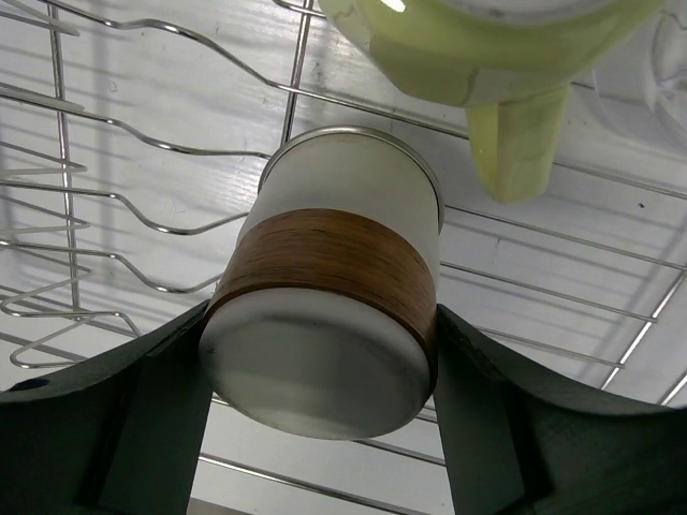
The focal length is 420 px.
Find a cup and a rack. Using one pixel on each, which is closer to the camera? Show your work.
Cup: pixel (318, 348), depth ≈ 10.0 cm
Rack: pixel (19, 303), depth ≈ 28.6 cm
Compare the depths: 10.0 < 28.6
Answer: cup
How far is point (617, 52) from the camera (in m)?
0.174
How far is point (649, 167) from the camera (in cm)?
19.3
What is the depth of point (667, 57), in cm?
17.3
